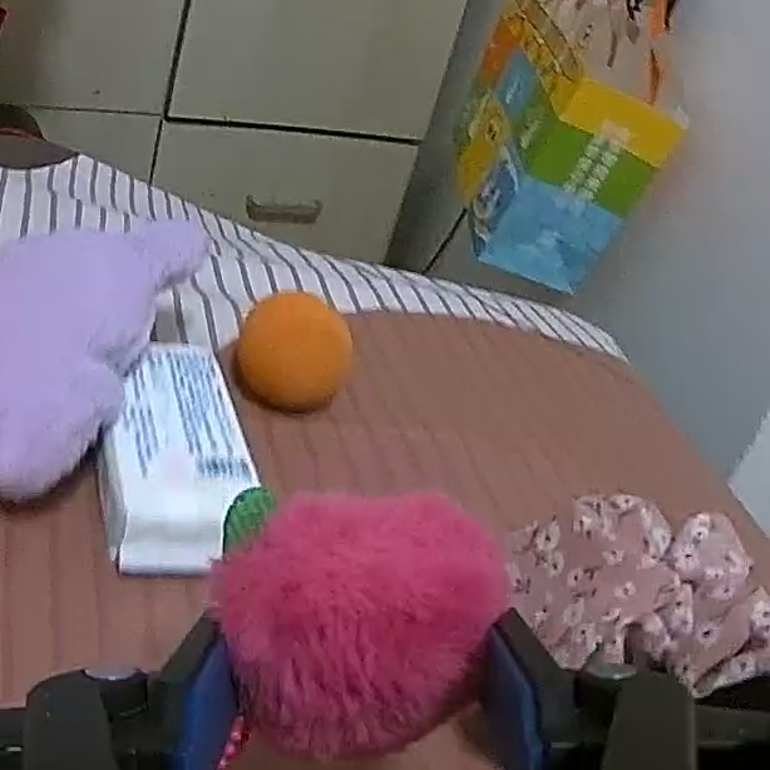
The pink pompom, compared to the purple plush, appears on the right side in the image.
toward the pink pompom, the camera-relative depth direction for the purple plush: closer
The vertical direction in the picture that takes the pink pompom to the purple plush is up.
